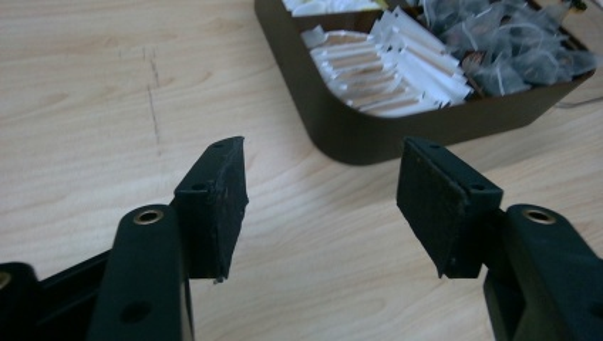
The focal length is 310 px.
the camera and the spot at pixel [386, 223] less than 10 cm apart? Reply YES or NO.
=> NO
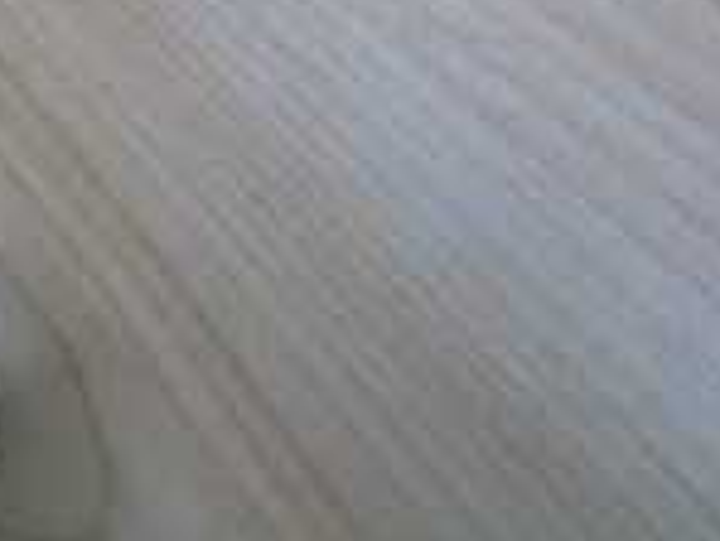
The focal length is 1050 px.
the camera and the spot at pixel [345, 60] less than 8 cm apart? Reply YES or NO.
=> NO
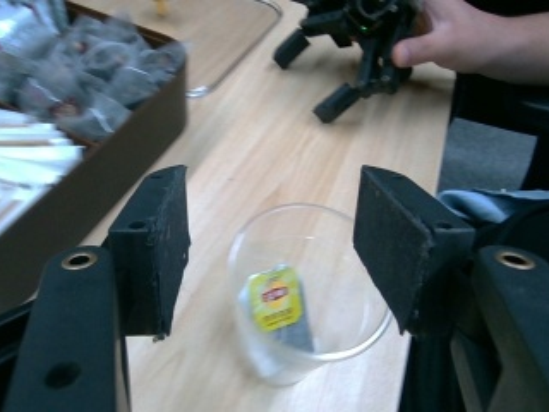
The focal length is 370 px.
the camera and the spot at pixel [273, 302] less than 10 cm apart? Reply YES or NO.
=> NO
